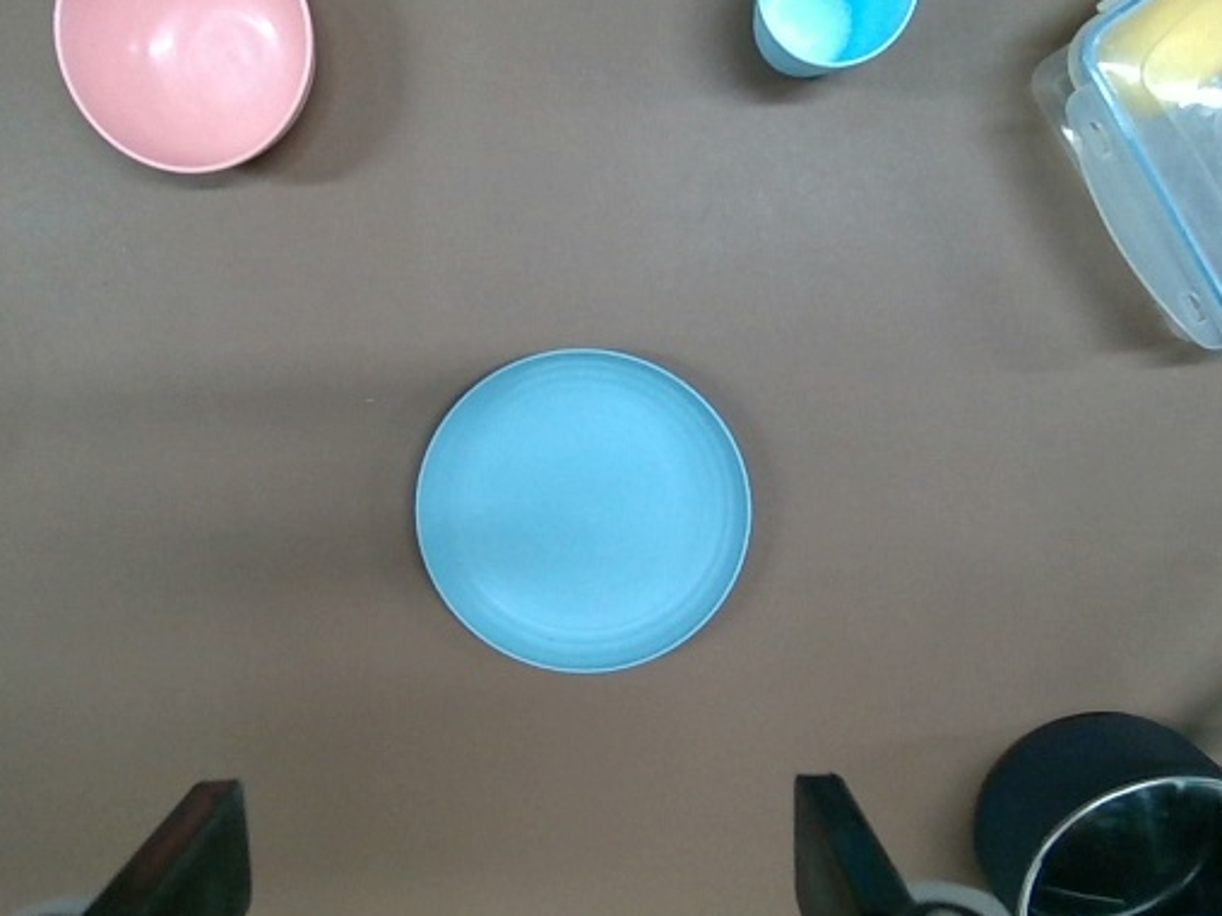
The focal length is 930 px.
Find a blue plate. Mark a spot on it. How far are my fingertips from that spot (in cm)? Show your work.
Where the fingertips would meet: pixel (524, 789), depth ≈ 16.4 cm
Blue plate: pixel (583, 508), depth ≈ 56.9 cm
Ahead = object depth - fingertip depth = 56.9 - 16.4 = 40.5 cm
Right of the fingertips ≈ 0.9 cm
Down from the fingertips ≈ -2.5 cm
Straight-line distance = √(ahead² + right² + down²) = √(40.5² + 0.9² + (-2.5)²) = 40.6 cm
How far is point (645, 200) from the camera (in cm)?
53.8
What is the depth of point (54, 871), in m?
0.627
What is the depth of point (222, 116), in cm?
52.3
